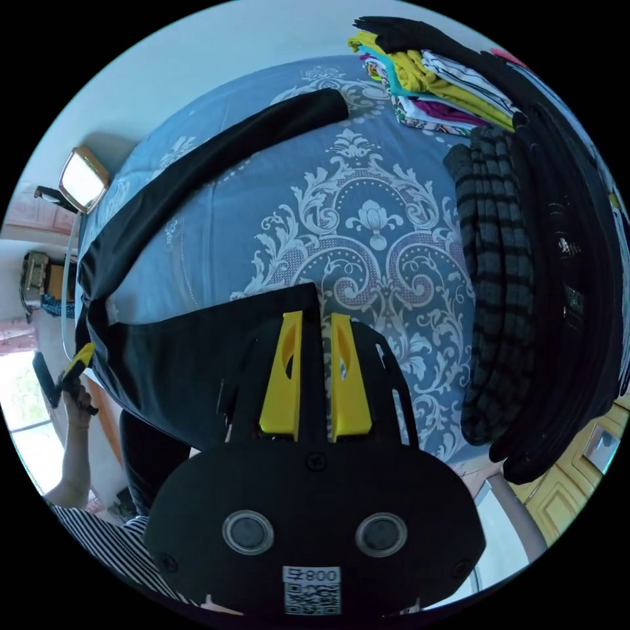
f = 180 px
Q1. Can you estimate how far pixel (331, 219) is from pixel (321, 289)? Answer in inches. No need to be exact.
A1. 3 inches

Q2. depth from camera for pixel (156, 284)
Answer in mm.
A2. 247 millimetres

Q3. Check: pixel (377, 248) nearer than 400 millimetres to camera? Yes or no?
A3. yes

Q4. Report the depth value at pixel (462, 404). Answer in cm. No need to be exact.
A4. 17 centimetres

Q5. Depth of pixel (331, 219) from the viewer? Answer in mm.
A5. 188 millimetres

